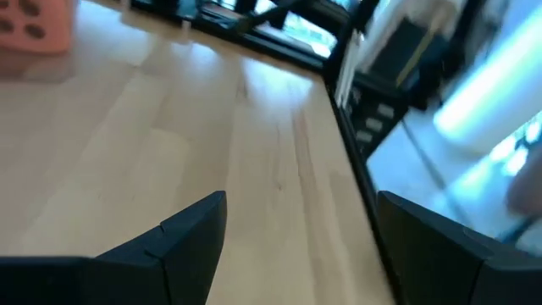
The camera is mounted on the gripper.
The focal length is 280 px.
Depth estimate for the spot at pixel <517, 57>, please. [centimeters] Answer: ~211.5 cm.
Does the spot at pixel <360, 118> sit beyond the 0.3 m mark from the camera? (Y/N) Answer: Y.
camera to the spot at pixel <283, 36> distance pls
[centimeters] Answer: ~62.7 cm.
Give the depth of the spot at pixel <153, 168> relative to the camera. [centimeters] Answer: ~27.9 cm.
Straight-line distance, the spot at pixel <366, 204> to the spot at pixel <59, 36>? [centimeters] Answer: ~42.8 cm.
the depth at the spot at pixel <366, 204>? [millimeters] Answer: ~367 mm.
